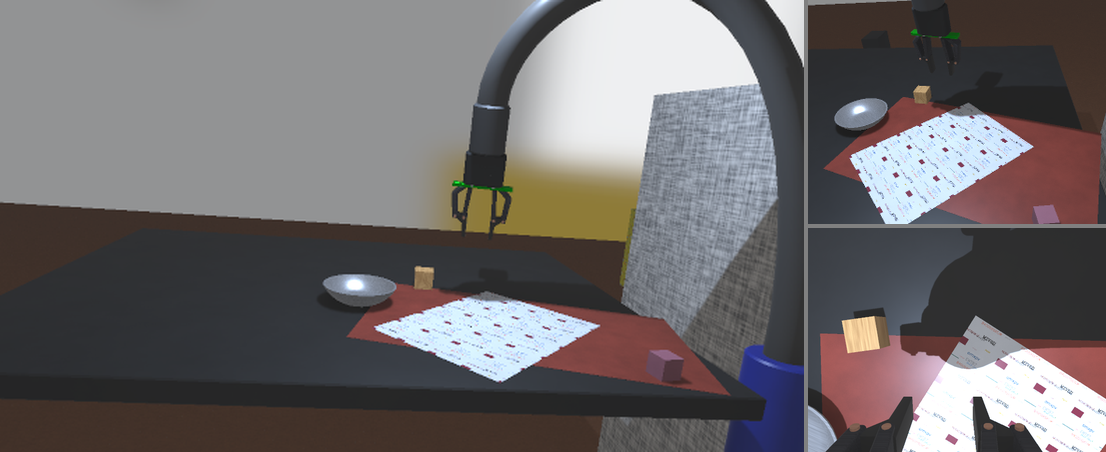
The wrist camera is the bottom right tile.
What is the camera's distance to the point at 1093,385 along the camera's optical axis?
0.249 meters

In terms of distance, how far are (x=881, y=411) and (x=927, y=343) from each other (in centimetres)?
9.6

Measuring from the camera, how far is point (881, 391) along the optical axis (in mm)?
254

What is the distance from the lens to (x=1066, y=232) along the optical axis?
237 millimetres

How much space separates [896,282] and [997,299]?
0.114 metres

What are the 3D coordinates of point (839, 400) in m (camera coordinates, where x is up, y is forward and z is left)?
(-0.070, 0.256, 0.136)

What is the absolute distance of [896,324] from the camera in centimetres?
24.8

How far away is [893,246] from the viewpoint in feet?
0.794

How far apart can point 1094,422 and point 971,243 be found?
249 mm

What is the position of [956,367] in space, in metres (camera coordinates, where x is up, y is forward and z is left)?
(-0.031, 0.250, 0.001)

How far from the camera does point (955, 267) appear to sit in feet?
0.795

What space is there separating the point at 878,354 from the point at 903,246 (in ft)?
0.404

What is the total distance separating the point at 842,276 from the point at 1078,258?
0.261 metres

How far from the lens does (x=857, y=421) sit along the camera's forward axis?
257mm

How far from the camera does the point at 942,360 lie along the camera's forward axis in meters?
0.250

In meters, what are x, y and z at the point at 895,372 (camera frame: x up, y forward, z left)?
(-0.037, 0.252, 0.070)

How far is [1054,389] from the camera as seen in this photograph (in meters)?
0.250

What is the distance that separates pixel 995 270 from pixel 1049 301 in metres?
0.069
